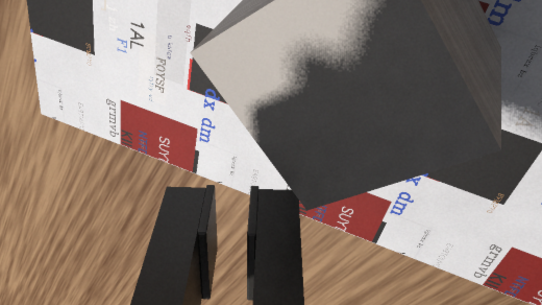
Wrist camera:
Q: How far is it from point (242,147) over to point (386,255)? Give it in mm.
A: Measured in 3D, the distance from point (242,147) to point (386,255) is 82 millimetres.
Q: What distance separates the book at pixel (437,218) from the block at pixel (359,77)? Give it in mm.
A: A string stretched from the book at pixel (437,218) to the block at pixel (359,77) would measure 96 millimetres.
Q: Let me know the depth of point (123,301). Give it in mm.
A: The distance from the camera to point (123,301) comes out to 324 millimetres.
Q: How far is point (108,243) to point (112,267)? Give it in mm.
A: The Euclidean distance from point (108,243) to point (112,267) measures 21 millimetres.
Q: Roughly how far is point (144,133) from point (123,301) in the actual scene? Give it in mm.
A: The distance of point (144,133) from point (123,301) is about 157 millimetres.
Q: Quick one: depth of the book at pixel (437,218)? Give it in mm.
A: The image puts the book at pixel (437,218) at a depth of 187 millimetres.
